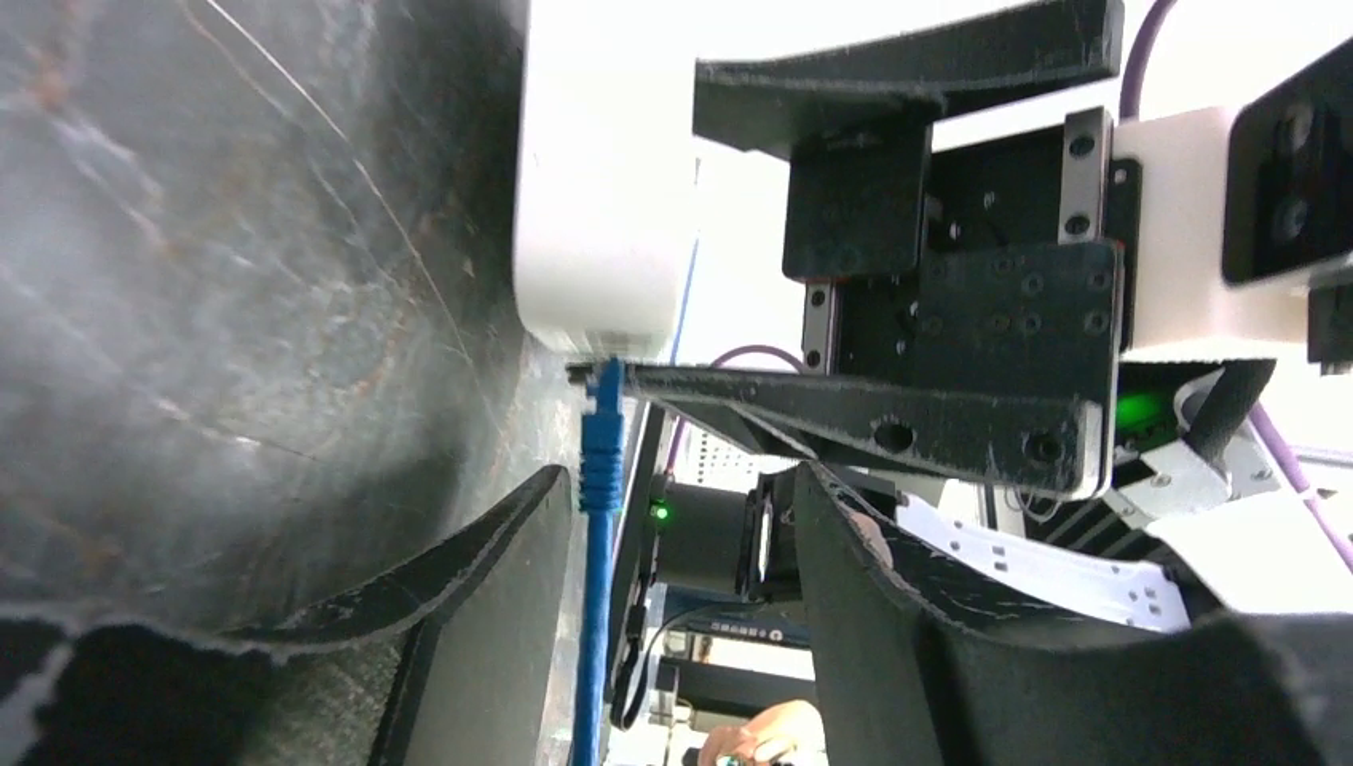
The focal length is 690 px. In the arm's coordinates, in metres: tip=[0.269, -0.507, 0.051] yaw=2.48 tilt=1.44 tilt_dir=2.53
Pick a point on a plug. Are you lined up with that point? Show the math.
Plug: at (600, 439)
Where the gripper would land if it went straight down: (491, 451)
Offset right in the picture: about -0.002 m
Offset up in the picture: about 0.010 m
Picture right, in the arm's axes = (cos(yaw), sin(yaw)) = (cos(2.48), sin(2.48)) = (-0.789, 0.614)
Picture up, in the arm's axes = (-sin(yaw), cos(yaw)) = (-0.614, -0.789)
Move = offset right * picture right + offset up * picture up = -0.002 * (-0.789, 0.614) + 0.010 * (-0.614, -0.789) = (-0.005, -0.009) m
New position = tip + move = (0.269, -0.507) + (-0.005, -0.009) = (0.264, -0.516) m
Length of the move = sqrt((-0.005)^2 + (-0.009)^2) = 0.010 m
Lined up (within 0.02 m)? 0.010 < 0.02, so yes
